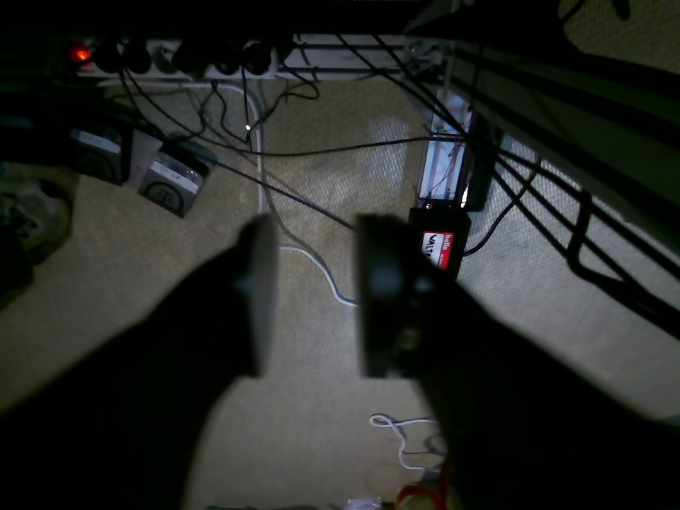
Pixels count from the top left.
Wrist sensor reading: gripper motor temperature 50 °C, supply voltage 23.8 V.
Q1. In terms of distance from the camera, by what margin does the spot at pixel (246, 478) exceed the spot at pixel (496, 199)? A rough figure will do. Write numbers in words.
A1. twenty-two inches

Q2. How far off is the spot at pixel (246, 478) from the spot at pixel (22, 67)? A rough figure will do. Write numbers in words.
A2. forty-eight inches

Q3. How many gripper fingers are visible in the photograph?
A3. Two gripper fingers are visible.

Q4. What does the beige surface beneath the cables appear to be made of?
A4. It appears to be made of woven or carpet-like fabric.

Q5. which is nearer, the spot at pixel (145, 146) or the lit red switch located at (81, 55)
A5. the lit red switch located at (81, 55)

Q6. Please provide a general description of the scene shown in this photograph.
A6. The photograph shows a dimly lit, carpet-like surface crossed by numerous dark and pale cables, with electrical equipment along the upper part of the view. Two dark, blurred gripper fingers extend in from the lower part of the image. A shoe is partly visible at the left, and a reddish object lies near the bottom edge.

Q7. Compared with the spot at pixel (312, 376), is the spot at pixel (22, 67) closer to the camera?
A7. yes

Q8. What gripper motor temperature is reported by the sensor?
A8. 50 °C

